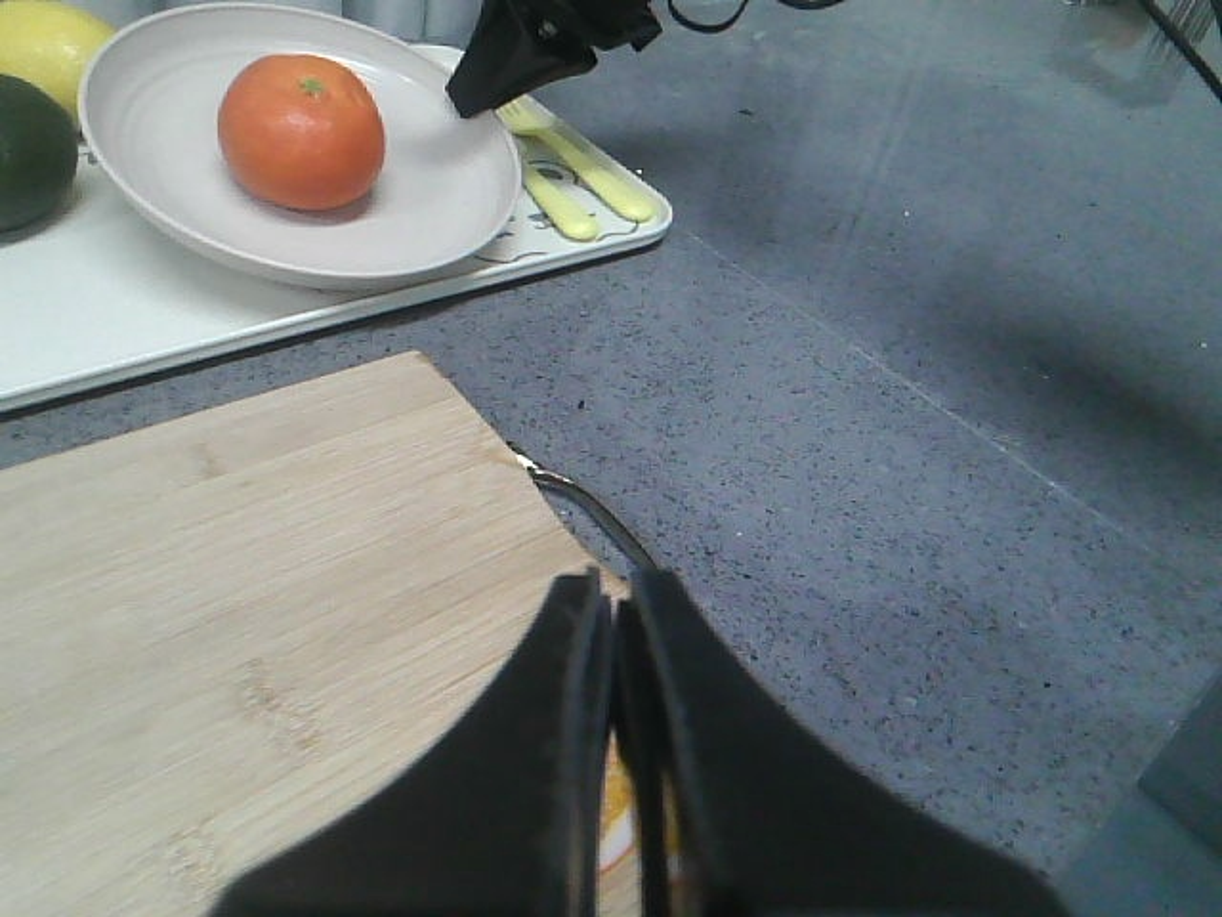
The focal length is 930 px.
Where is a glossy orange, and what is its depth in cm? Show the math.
Location: (298, 123)
Edges: (218, 132), (382, 132)
Span in pixels = 382 - 218 = 164 px
Actual span ≈ 7.0 cm
Depth = focal length × actual span / span in pixels = 930 × 7.0 / 164 = 39.7 cm
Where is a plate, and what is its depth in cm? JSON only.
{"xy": [443, 199], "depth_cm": 48.6}
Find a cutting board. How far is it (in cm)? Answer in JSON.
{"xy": [260, 593], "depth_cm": 29.3}
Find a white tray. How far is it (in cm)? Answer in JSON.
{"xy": [107, 304], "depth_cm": 40.2}
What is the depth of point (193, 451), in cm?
33.2
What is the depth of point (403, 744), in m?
0.264
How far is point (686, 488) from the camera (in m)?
0.381
